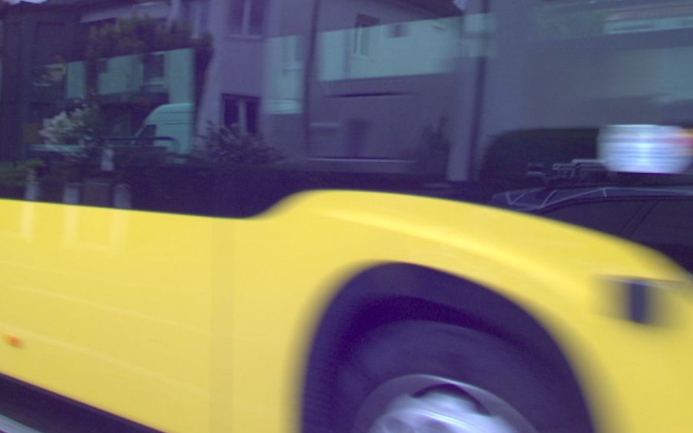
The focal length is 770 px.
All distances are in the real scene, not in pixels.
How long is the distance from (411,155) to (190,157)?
0.96 meters

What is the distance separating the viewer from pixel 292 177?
5191mm

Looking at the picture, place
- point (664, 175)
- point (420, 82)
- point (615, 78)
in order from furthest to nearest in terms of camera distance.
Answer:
point (420, 82), point (615, 78), point (664, 175)

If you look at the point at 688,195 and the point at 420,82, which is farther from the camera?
the point at 420,82

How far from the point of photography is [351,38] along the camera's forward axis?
229 centimetres

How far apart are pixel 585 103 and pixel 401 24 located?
2.08 ft

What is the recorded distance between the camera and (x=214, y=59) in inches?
246

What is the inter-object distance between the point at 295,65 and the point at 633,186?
46.3 inches

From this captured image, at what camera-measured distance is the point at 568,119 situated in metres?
2.04

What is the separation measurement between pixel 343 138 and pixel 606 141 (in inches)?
30.4

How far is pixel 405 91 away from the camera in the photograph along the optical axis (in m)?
2.42

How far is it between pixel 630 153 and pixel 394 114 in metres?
0.61

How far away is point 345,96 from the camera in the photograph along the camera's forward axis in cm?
244

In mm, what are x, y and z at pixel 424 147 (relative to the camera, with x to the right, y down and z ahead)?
(219, -196, 2253)

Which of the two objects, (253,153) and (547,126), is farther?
(253,153)

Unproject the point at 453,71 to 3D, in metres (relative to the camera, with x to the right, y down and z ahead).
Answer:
(0.30, -0.40, 2.21)

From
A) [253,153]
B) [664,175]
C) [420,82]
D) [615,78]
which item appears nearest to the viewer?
[664,175]

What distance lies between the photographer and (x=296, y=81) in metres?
2.53

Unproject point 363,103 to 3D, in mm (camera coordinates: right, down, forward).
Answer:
(48, -338, 2391)

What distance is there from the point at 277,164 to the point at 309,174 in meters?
2.59

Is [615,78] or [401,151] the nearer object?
[615,78]

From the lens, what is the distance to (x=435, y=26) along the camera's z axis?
2.29m

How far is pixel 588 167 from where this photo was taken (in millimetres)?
2029
